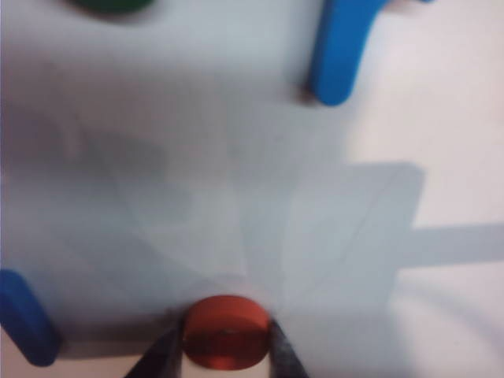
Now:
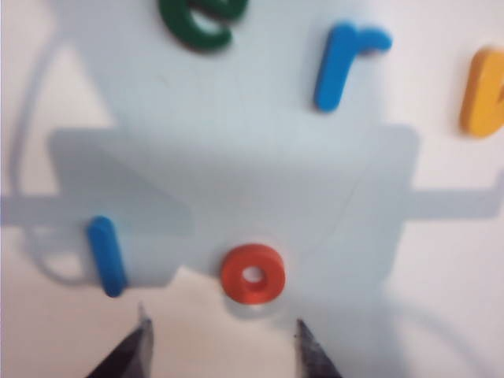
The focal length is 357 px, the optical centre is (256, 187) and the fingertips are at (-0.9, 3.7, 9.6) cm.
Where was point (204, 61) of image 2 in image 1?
[120, 29]
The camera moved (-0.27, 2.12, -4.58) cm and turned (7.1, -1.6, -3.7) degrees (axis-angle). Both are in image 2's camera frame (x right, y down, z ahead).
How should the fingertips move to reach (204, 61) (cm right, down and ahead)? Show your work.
Match in image 1: (120, 29)
Lens distortion: small
Without the rotation = (120, 29) rotated by (-7.1, 1.6, 3.7) degrees = (146, 73)
Disparity in x = 146 - 204 = -58 px
Pixels from centre = 146 - 256 = -110 px
Depth = (focal length * move right - pixels from centre * move ahead) / disparity = (357 * (-0.27) - (-110) * (-4.58)) / (-58) = (-96.39 - 503.8) / (-58) = -600.19 / (-58) = 10.3 cm
Right of the camera = (x - centre x) * depth / focal length = (204 - 256) * 10.3 / 357 = -1.5 cm
Down from the camera = (y - centre y) * depth / focal length = (61 - 187) * 10.3 / 357 = -3.6 cm
Offset = (right, down, depth) - fingertips = (-1.5, -3.6, 10.3) - (-0.9, 3.7, 9.6) = (-0.6, -7.3, 0.7) cm
Would closing now pinch that exact spot? no
